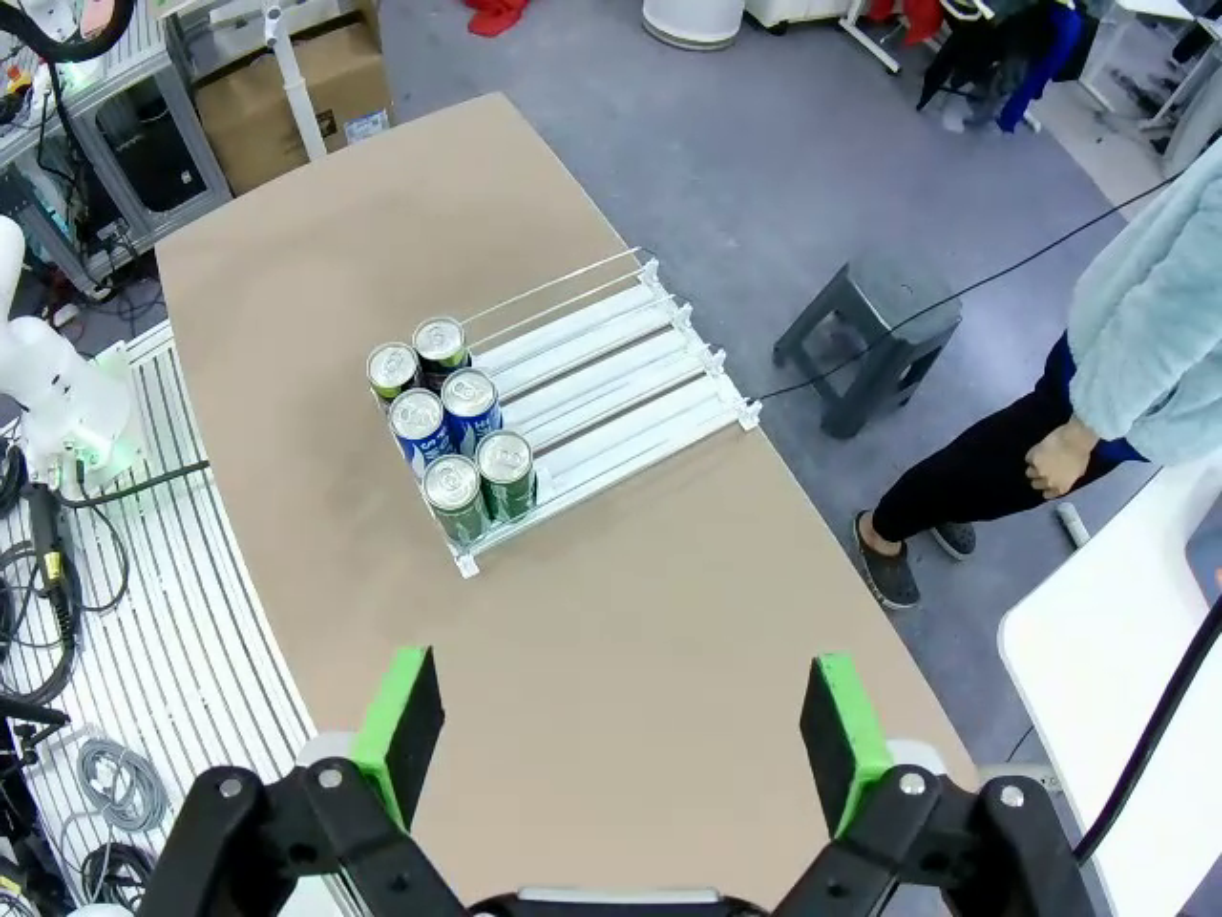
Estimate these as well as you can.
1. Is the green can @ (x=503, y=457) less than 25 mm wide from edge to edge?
no
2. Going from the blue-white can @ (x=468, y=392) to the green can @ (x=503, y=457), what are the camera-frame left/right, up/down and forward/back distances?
right: 36 mm, down: 61 mm, back: 19 mm
